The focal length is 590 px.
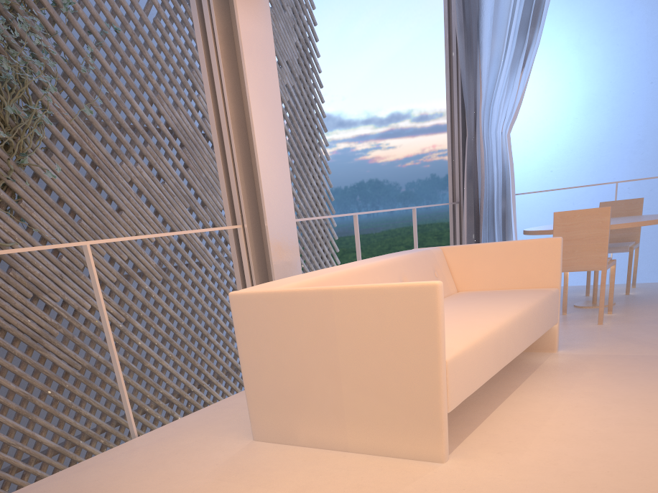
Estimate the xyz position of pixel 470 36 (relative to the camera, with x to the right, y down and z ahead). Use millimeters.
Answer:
(673, -921, 3365)

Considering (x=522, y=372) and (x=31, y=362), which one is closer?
(x=522, y=372)

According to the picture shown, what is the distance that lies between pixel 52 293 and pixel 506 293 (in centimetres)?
224

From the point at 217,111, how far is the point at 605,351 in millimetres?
1373

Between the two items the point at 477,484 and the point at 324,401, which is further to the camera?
the point at 324,401

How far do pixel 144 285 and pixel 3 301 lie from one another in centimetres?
93

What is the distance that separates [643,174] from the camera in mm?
8705

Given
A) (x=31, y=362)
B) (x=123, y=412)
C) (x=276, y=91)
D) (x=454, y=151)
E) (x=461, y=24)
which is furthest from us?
(x=123, y=412)

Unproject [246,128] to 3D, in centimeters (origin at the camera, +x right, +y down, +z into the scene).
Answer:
(-25, -32, 200)

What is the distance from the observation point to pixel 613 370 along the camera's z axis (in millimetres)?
1642

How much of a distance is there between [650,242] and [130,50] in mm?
7332

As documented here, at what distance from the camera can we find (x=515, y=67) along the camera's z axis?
11.0 ft

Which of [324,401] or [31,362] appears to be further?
[31,362]

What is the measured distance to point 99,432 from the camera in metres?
3.18

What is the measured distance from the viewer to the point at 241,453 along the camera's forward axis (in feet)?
4.22

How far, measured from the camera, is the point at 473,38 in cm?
341

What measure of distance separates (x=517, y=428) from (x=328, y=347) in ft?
1.51

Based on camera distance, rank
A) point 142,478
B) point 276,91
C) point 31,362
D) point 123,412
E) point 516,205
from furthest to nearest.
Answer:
point 516,205 → point 123,412 → point 31,362 → point 276,91 → point 142,478

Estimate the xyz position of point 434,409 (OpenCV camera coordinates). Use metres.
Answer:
(0.20, 0.30, 1.11)

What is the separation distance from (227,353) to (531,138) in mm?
6674

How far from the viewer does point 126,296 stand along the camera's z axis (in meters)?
3.48

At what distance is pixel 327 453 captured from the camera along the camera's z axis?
1228 mm

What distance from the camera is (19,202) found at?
3.01m
